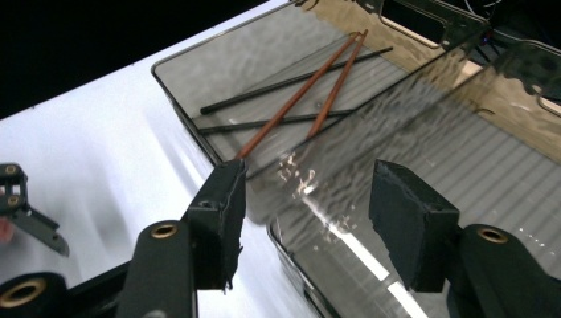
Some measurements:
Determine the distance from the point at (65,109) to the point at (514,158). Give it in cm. 48.2 cm
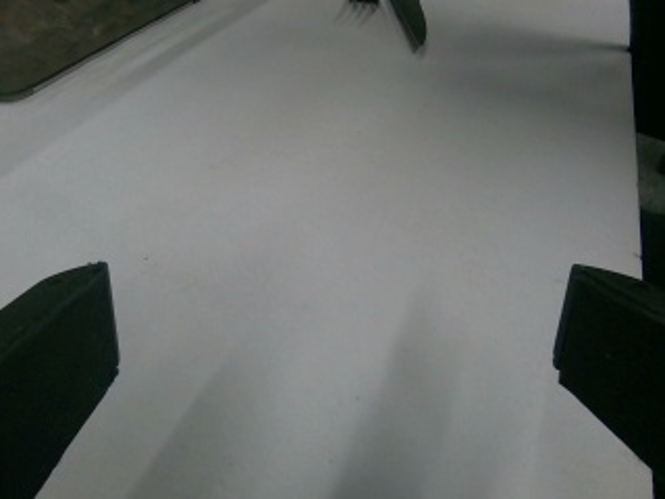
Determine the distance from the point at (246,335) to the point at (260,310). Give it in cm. 1.0 cm
